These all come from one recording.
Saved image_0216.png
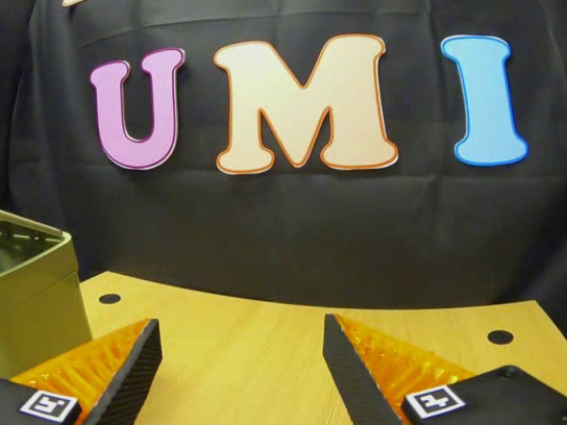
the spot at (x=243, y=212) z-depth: 73 centimeters
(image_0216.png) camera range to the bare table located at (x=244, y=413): 41 centimeters
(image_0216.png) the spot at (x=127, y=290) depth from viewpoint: 77 centimeters
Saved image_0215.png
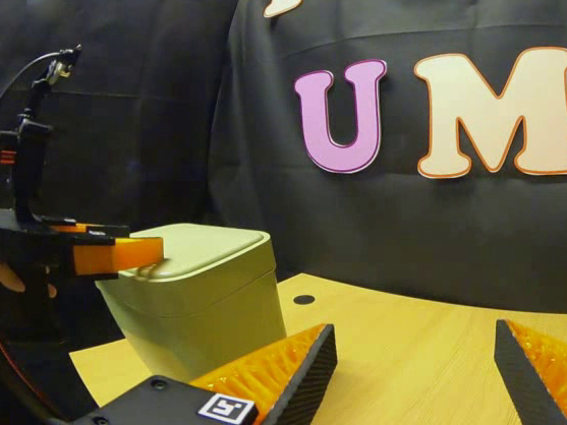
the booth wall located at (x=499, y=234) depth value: 56 centimeters
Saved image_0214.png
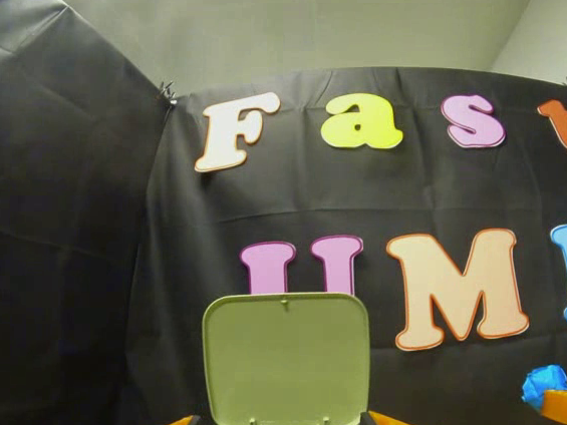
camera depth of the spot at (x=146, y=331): 76 centimeters
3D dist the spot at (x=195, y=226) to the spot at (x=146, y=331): 36 centimeters
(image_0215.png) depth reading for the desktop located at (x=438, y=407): 37 centimeters
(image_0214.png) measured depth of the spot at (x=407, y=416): 55 centimeters
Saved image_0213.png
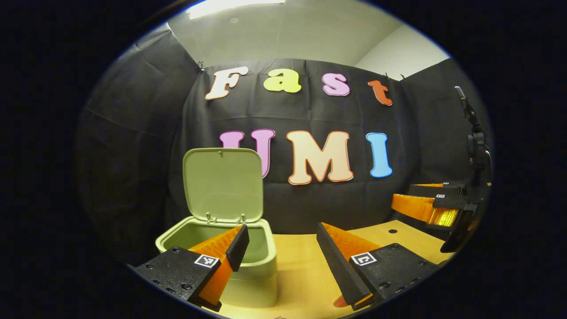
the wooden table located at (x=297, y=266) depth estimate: 37 centimeters
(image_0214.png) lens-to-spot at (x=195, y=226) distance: 88 centimeters
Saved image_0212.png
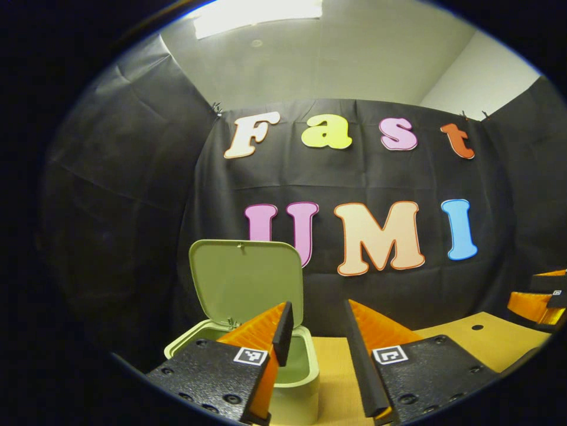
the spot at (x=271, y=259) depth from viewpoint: 29 centimeters
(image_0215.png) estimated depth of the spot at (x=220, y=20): 99 centimeters
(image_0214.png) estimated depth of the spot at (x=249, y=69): 212 centimeters
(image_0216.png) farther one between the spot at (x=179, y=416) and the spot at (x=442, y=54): the spot at (x=442, y=54)
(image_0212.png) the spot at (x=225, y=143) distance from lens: 90 centimeters
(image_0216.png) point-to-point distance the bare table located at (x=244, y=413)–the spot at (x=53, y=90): 105 centimeters
